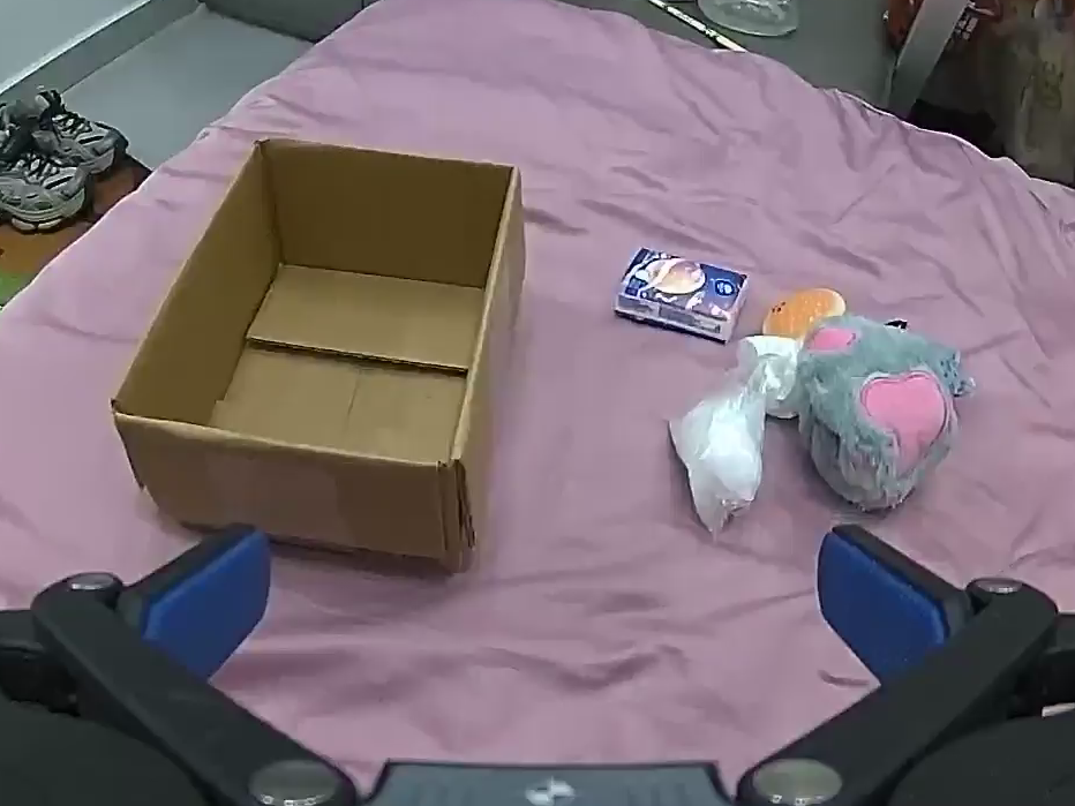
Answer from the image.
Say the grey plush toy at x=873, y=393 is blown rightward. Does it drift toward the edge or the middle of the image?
The edge.
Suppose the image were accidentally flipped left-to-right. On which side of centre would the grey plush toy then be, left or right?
Left.
